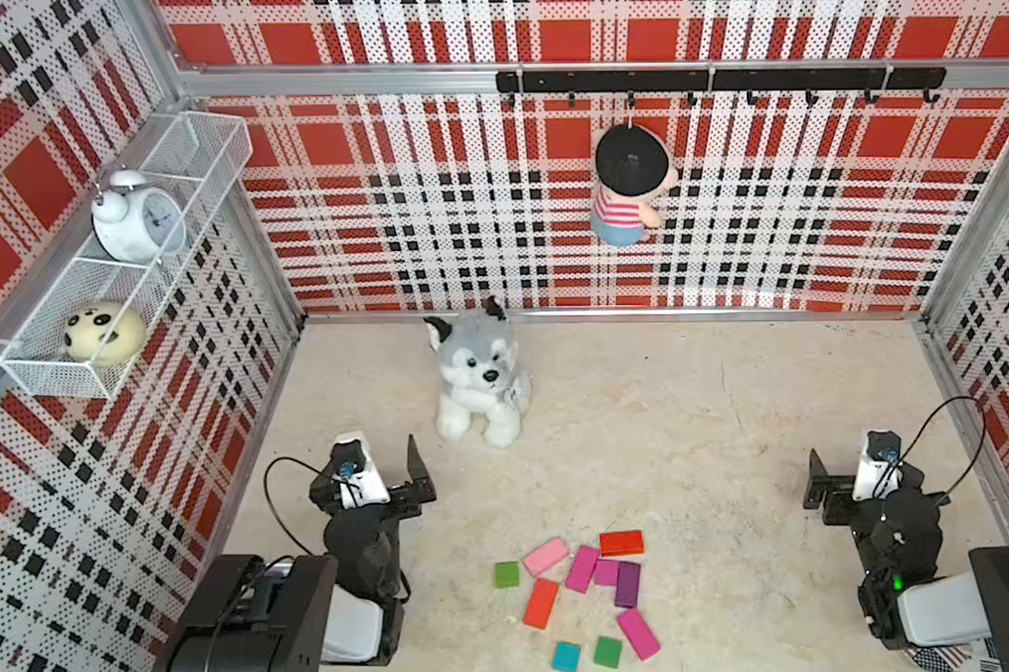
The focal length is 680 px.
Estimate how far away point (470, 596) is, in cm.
90.9
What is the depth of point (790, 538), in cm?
95.9
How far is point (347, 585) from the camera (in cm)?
69.9
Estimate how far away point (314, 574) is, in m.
0.520
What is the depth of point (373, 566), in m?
0.712
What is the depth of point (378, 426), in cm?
109.4
